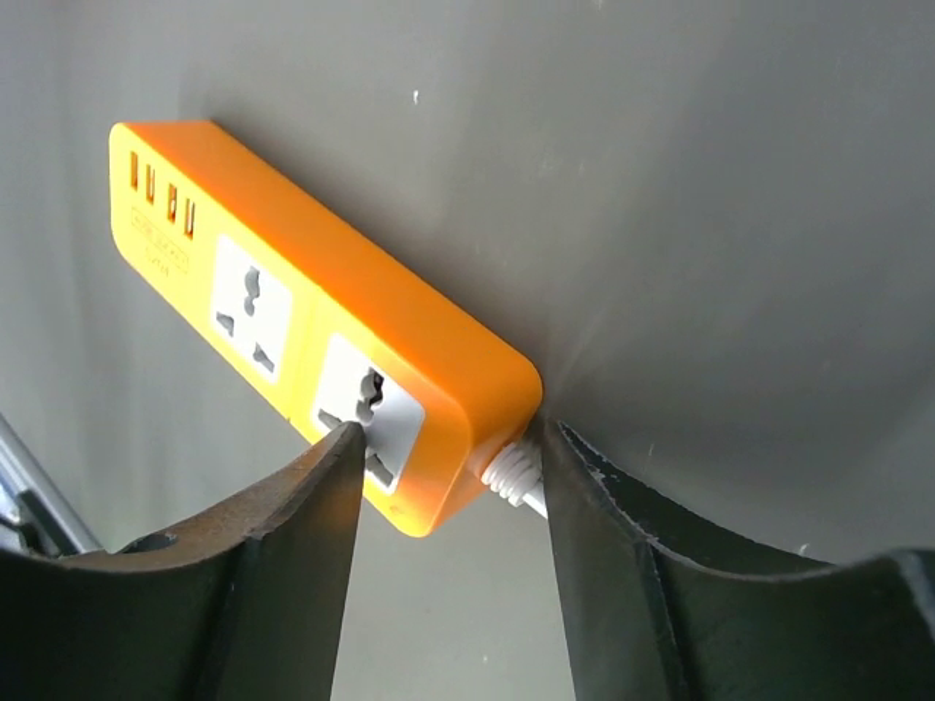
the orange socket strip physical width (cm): 6
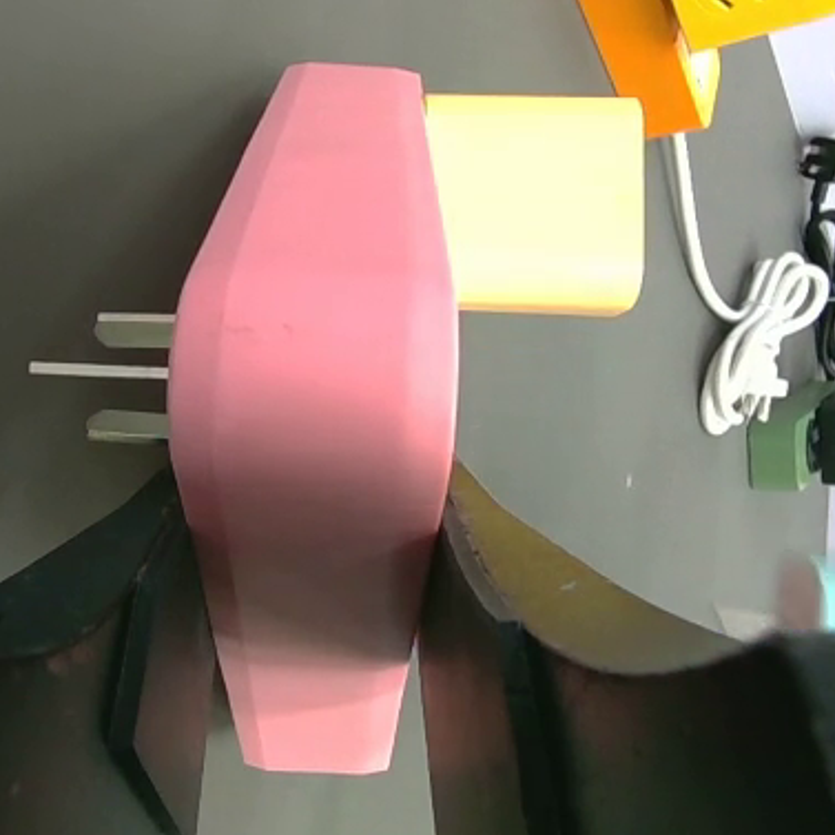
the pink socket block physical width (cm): 3
